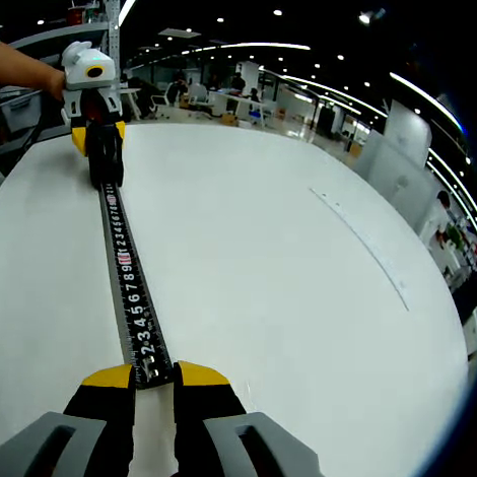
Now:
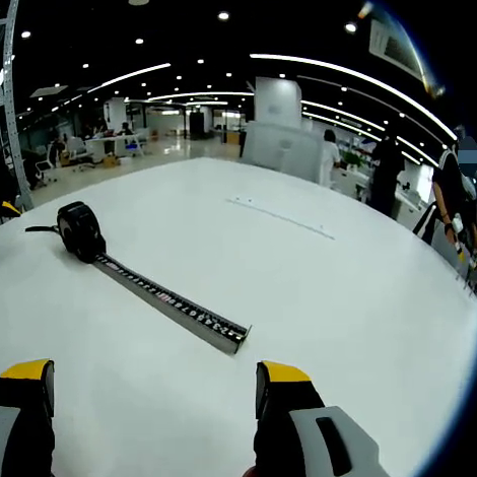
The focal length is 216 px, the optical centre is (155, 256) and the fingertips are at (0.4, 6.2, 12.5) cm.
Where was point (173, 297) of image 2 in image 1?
[132, 264]
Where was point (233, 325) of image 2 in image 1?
[162, 350]
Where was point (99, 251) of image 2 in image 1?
[114, 180]
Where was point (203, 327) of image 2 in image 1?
[128, 326]
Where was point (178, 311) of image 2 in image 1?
[120, 284]
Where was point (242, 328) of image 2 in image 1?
[169, 363]
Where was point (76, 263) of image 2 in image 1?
[87, 186]
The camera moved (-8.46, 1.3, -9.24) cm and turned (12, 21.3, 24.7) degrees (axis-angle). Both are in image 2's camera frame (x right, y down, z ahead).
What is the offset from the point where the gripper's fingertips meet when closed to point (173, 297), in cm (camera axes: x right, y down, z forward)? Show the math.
Same point in image 1: (132, 264)
Lens distortion: small
Without the rotation = (132, 264) rotated by (-12, -21.3, -24.7) degrees = (60, 342)
Parallax in x = 60 - 173 = -113 px
Pixels from centre = 60 - 155 = -95 px
Depth = (focal length * move right - pixels from centre * move ahead) / parallax = (216 * (-8.46) - (-95) * (-9.24)) / (-113) = (-1827.36 - 877.8) / (-113) = -2705.16 / (-113) = 23.9 cm
Right of the camera = (x - centre x) * depth / focal length = (173 - 155) * 23.9 / 216 = 2.0 cm
Down from the camera = (y - centre y) * depth / focal length = (297 - 256) * 23.9 / 216 = 4.5 cm
From the fingertips = (right, down, depth) - fingertips = (2.0, 4.5, 23.9) - (0.4, 6.2, 12.5) = (1.6, -1.7, 11.4) cm
Between the fingers? no
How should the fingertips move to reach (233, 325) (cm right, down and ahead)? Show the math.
Same point in image 1: (162, 350)
Lens distortion: small
Without the rotation = (162, 350) rotated by (-12, -21.3, -24.7) degrees = (134, 417)
Parallax in x = 134 - 233 = -99 px
Pixels from centre = 134 - 155 = -21 px
Depth = (focal length * move right - pixels from centre * move ahead) / parallax = (216 * (-8.46) - (-21) * (-9.24)) / (-99) = (-1827.36 - 194.04) / (-99) = -2021.4 / (-99) = 20.4 cm
Right of the camera ~ 8.0 cm
Down from the camera ~ 7.2 cm
From the fingertips = (right, down, depth) - fingertips = (8.0, 7.2, 20.4) - (0.4, 6.2, 12.5) = (7.6, 1.0, 7.9) cm
Between the fingers? no
